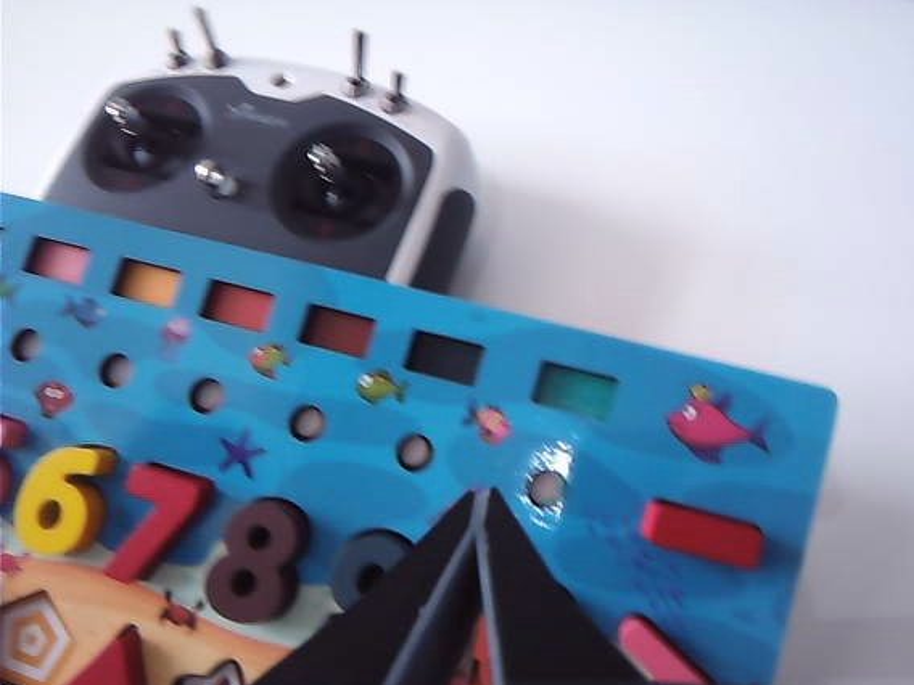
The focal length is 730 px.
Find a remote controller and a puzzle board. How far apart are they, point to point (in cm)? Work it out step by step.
Remote controller: at (259, 153), depth: about 29.2 cm
Puzzle board: at (708, 500), depth: about 22.3 cm
Gap in the image plane: about 20.6 cm
Depth gap = 29.2 - 22.3 = 6.9 cm
Total distance = sqrt(gap in the image plane^2 + depth gap^2) = sqrt(20.6^2 + 6.9^2) = 21.7 cm
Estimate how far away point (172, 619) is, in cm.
24.6
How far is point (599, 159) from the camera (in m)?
0.346
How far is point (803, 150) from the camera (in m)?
0.341
